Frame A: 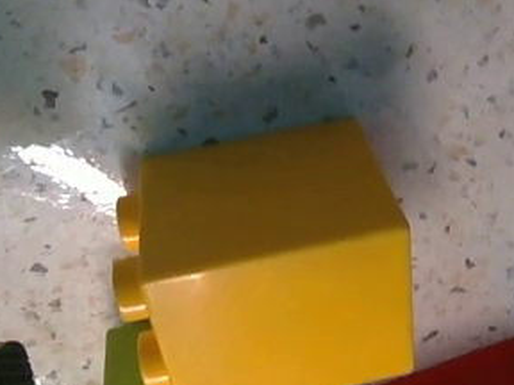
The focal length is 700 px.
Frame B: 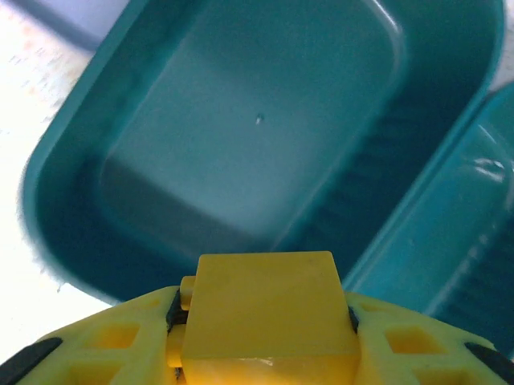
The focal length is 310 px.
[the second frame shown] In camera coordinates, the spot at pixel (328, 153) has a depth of 22 cm.
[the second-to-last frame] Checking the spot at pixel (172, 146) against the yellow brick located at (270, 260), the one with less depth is the yellow brick located at (270, 260).
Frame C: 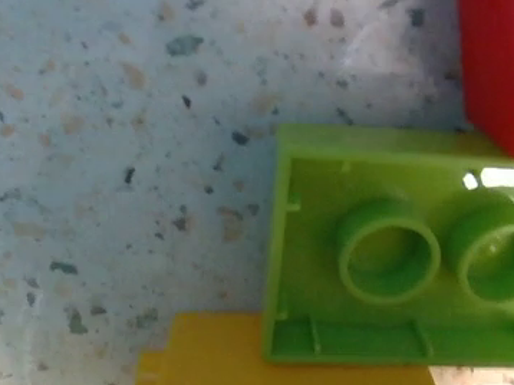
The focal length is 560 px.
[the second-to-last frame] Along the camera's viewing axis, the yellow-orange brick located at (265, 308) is 8 cm out.
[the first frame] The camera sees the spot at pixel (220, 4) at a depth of 11 cm.
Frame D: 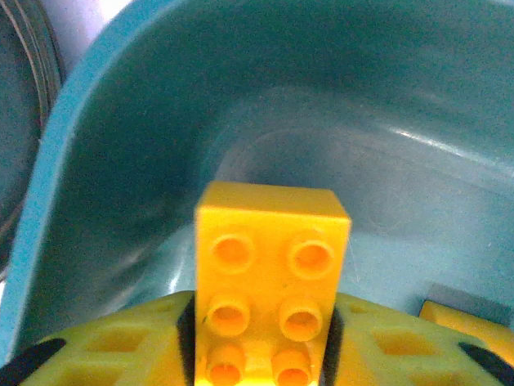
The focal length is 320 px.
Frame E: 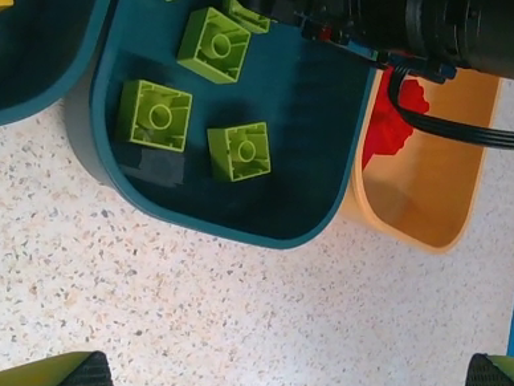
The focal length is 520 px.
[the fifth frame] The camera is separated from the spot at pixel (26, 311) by 26 cm.
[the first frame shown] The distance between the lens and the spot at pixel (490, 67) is 12 cm.
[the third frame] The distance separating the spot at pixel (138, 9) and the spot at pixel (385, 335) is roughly 5 cm.
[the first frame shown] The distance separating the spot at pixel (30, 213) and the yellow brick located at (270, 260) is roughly 5 cm.
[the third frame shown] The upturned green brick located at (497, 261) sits 8 cm from the camera.
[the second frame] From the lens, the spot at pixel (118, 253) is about 17 cm away.
